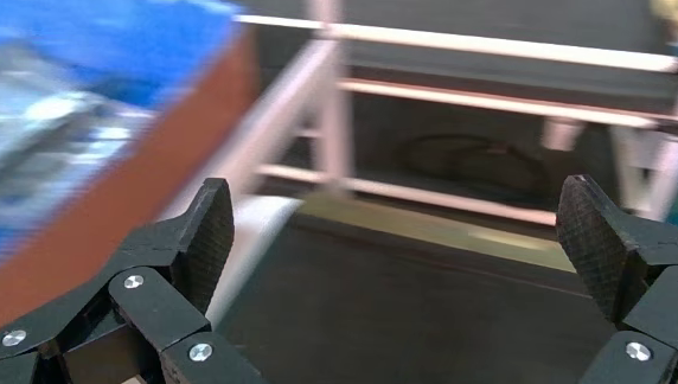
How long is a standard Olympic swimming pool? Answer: A standard Olympic swimming pool is 50 metres long.
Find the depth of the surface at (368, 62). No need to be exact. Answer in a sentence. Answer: The depth is 101 cm.
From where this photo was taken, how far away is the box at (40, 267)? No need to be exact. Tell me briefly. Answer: Approximately 24 cm.
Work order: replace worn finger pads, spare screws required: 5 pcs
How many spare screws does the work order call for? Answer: The work order calls for 5 spare screws.
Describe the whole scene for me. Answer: Two black gripper fingers reach in from the lower corners over a dark, flat surface. On the left is a reddish-brown box-like container with bright blue material and something clear and shiny in it, and pale metal bars form a frame behind. The background is dark and the view is somewhat blurred.
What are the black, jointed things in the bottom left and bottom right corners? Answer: Gripper fingers
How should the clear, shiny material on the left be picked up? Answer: Pinch it gently and lift slowly, since it looks thin and may slip or tear.
